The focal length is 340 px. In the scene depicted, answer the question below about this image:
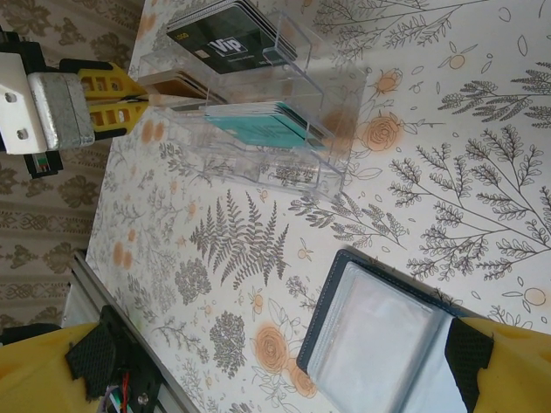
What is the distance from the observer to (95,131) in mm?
257

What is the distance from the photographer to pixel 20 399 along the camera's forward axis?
62 mm

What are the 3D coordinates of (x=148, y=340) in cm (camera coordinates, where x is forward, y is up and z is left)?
(45.0, -17.9, 16.8)

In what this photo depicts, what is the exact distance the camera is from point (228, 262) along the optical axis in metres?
0.355

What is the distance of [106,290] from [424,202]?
532 millimetres

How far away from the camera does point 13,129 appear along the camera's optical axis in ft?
0.625

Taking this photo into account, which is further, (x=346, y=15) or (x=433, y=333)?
(x=346, y=15)

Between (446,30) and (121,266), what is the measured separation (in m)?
0.518

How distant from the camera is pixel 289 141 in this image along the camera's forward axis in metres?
0.262

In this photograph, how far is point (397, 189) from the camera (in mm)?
237

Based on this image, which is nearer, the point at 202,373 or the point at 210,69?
the point at 210,69

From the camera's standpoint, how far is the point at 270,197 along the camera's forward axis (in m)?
0.323

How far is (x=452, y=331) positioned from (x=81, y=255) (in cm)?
74.1

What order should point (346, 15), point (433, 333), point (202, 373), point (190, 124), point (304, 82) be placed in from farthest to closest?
point (190, 124) → point (202, 373) → point (346, 15) → point (304, 82) → point (433, 333)

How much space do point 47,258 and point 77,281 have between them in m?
0.076

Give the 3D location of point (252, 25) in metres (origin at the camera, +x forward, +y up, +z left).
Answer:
(0.201, 0.107, 0.014)

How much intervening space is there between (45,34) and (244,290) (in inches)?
22.84

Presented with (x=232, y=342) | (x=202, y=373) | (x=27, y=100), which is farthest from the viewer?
(x=202, y=373)

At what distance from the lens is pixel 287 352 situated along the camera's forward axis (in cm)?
28.6

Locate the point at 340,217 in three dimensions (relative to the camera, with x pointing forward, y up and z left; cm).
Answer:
(26.6, -0.9, -5.1)

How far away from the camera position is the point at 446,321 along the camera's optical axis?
19.8cm

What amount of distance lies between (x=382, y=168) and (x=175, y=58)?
1.247ft

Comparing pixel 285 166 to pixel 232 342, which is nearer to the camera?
pixel 285 166
